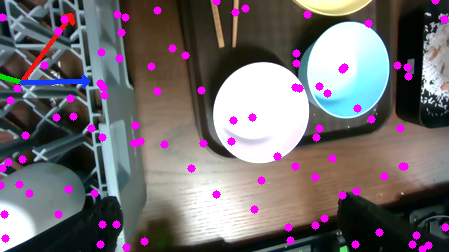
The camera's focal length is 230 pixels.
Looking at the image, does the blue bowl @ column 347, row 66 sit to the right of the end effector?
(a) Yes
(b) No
(a)

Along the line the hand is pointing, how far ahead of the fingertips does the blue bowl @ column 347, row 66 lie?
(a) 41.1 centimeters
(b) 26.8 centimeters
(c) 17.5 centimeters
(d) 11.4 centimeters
(b)

